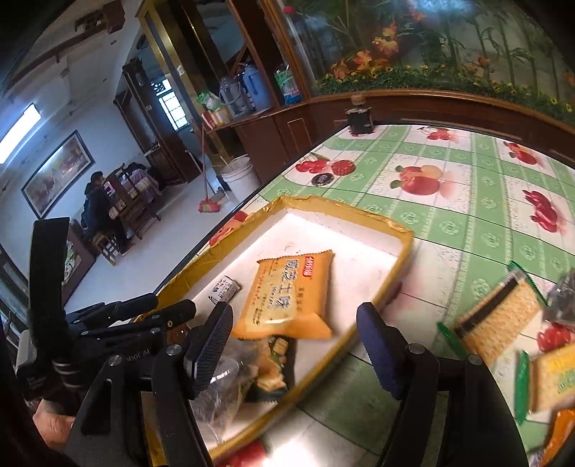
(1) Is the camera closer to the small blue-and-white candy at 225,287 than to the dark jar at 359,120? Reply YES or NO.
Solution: YES
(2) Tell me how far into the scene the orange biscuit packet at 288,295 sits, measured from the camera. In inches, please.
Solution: The depth of the orange biscuit packet at 288,295 is 7.1 in.
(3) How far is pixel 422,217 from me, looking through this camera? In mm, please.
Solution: The distance between the lens and pixel 422,217 is 222 mm.
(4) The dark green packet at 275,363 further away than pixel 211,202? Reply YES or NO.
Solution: NO
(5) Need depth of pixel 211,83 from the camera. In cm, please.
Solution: In camera coordinates, pixel 211,83 has a depth of 151.5 cm.
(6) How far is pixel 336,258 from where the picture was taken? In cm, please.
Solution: Pixel 336,258 lies at roughly 22.4 cm from the camera.
